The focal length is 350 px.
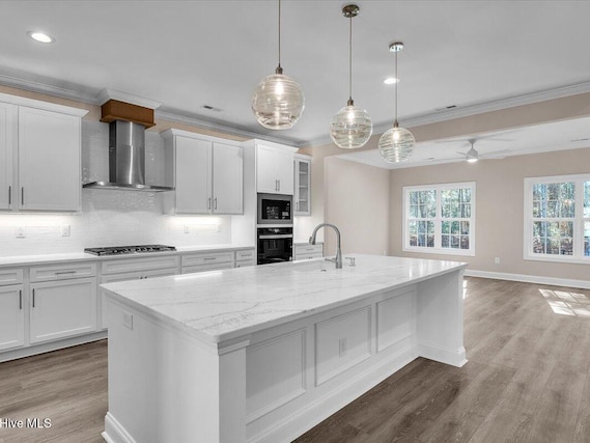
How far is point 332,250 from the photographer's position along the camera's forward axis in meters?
6.66

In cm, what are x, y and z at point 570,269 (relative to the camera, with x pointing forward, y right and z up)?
(651, 503, -87)

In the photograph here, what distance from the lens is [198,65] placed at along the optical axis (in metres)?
3.29

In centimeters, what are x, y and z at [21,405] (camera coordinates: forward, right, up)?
(235, -186, -125)

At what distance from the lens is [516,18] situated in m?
2.54

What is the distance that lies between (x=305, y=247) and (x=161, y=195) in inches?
95.3

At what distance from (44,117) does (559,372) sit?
5189mm

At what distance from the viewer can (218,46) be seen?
2.92 m

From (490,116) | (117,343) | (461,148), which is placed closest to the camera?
(117,343)

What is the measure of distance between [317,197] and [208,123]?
227 centimetres

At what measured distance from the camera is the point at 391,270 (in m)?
2.65

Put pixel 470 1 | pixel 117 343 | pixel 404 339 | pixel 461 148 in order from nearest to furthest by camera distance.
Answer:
pixel 117 343 < pixel 470 1 < pixel 404 339 < pixel 461 148

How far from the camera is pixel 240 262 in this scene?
4.81 metres

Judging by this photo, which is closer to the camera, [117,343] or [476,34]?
[117,343]

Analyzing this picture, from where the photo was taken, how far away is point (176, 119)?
15.5 ft

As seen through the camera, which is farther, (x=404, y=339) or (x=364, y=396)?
(x=404, y=339)

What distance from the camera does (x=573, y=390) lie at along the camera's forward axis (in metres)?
2.64

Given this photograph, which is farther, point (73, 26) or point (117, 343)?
point (73, 26)

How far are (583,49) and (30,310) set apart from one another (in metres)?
5.32

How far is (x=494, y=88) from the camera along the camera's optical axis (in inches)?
151

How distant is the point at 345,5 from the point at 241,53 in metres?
1.06

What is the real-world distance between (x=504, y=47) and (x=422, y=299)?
7.35 feet

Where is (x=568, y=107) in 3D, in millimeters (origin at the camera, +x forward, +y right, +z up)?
(3864, 2964, 1236)
